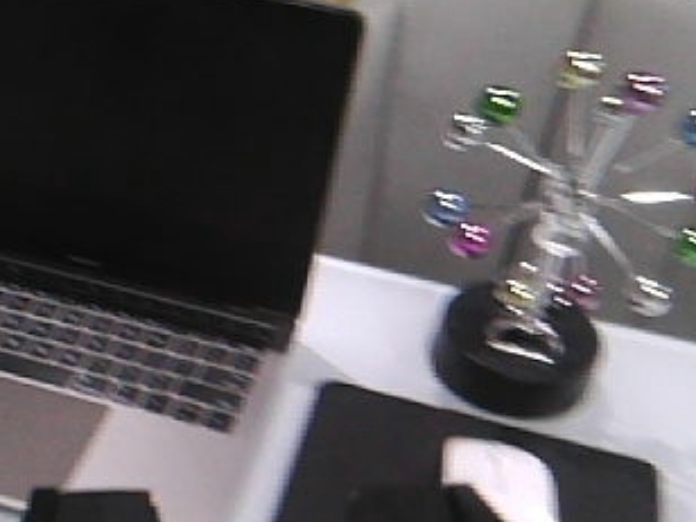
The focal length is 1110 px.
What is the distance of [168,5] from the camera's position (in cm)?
64.7

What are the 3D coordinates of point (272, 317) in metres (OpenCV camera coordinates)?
(-0.049, 0.037, 0.721)

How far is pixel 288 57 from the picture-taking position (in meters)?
0.647

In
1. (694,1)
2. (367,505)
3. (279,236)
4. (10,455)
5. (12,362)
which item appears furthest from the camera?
(694,1)

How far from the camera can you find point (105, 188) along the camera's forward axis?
705 mm

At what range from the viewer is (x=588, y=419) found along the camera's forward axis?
2.328 ft

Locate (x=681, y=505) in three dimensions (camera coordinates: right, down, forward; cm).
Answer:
(18.8, 13.9, 66.2)

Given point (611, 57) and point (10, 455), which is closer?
point (10, 455)

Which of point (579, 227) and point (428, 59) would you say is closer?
point (579, 227)

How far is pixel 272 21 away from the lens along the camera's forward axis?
640mm

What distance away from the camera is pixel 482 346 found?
2.294ft

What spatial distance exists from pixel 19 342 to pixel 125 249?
0.324 feet

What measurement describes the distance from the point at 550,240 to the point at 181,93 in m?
0.233

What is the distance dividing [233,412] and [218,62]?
207 mm

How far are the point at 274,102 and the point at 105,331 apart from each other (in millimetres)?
177

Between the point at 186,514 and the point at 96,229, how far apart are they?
223mm

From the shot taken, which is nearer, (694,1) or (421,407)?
(421,407)

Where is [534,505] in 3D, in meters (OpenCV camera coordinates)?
(0.098, 0.130, 0.607)

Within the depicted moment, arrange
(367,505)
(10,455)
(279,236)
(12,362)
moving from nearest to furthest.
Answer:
1. (367,505)
2. (10,455)
3. (12,362)
4. (279,236)

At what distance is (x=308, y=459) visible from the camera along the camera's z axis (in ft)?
2.089

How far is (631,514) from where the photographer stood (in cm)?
64.6

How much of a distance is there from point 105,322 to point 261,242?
0.111 metres

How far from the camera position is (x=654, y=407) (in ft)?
2.385
